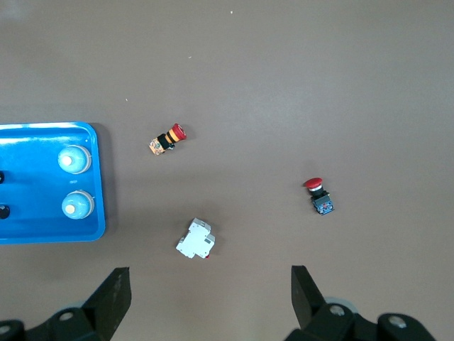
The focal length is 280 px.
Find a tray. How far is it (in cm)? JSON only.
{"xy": [35, 187], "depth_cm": 62.6}
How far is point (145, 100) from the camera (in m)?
0.601
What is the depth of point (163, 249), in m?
0.645
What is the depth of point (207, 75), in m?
0.594
